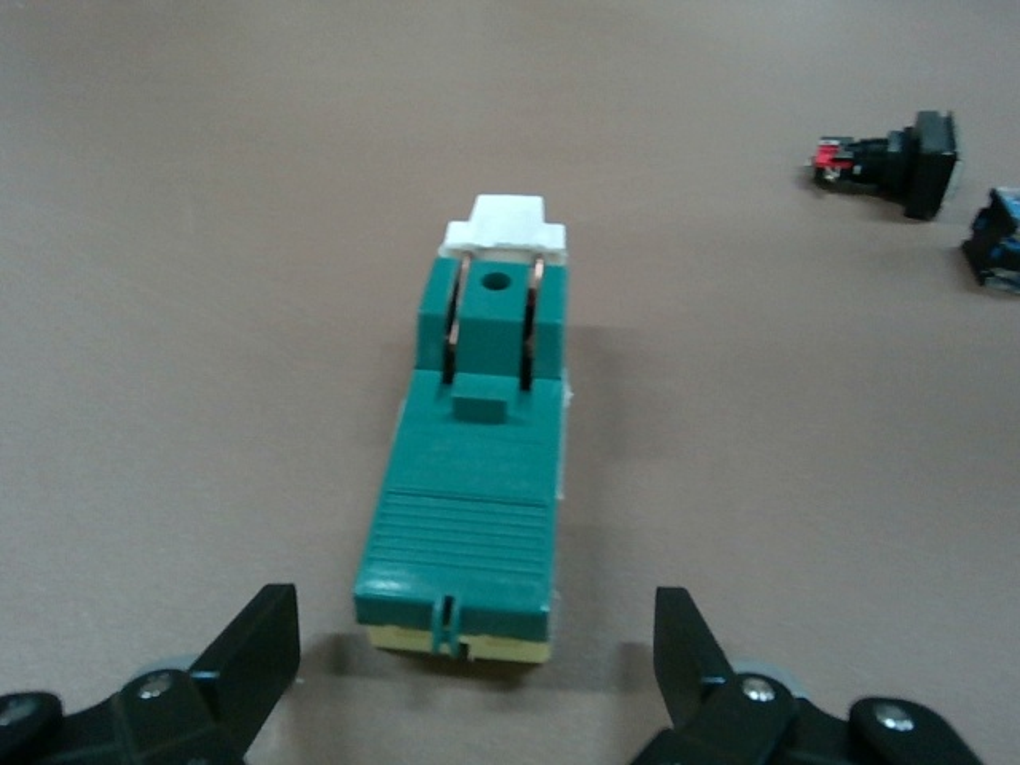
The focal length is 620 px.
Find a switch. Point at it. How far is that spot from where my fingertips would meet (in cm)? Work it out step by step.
Where the fingertips would meet: at (476, 622), depth ≈ 16.4 cm
Switch: at (478, 478), depth ≈ 15.0 cm
Ahead = object depth − fingertip depth = 15.0 − 16.4 = -1.4 cm
Right of the fingertips ≈ 0.2 cm
Down from the fingertips ≈ -4.0 cm
Distance = √(ahead² + right² + down²) = √((-1.4)² + 0.2² + (-4.0)²) = 4.2 cm
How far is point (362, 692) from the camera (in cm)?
14.4
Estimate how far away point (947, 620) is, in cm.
15.8
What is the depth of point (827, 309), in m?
0.25
